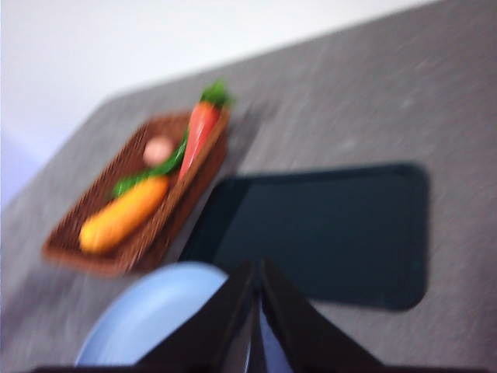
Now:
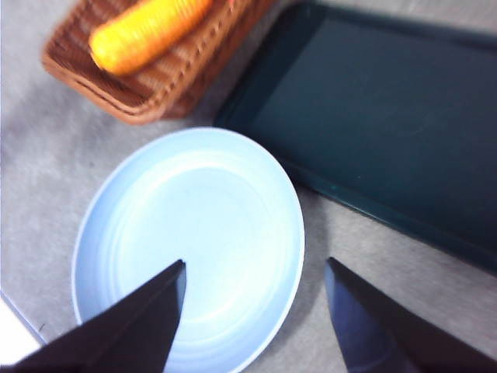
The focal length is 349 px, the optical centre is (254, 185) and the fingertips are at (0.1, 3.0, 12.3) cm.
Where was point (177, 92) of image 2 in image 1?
[142, 247]
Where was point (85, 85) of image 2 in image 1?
[75, 265]
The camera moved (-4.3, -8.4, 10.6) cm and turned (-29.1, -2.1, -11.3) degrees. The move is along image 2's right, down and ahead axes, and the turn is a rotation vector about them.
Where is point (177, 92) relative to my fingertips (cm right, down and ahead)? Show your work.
Match in image 1: (142, 247)
Lens distortion: small
With the camera's turn undone = (142, 247) rotated by (29.1, 2.1, 11.3) degrees = (158, 42)
Parallax in y = 42 - 92 = -50 px
Pixels from centre = 42 - 185 = -143 px
Depth = (focal length * move down - pixels from centre * move ahead) / parallax = (349 * (-8.4) - (-143) * 10.6) / (-50) = (-2931.6 - (-1515.8)) / (-50) = -1415.8 / (-50) = 28.3 cm
Right of the camera = (x - centre x) * depth / focal length = (177 - 254) * 28.3 / 349 = -6.2 cm
Down from the camera = (y - centre y) * depth / focal length = (92 - 185) * 28.3 / 349 = -7.5 cm
From the fingertips = (right, down, depth) - fingertips = (-6.2, -7.5, 28.3) - (0.1, 3.0, 12.3) = (-6.3, -10.5, 16.0) cm
Between the fingers? no
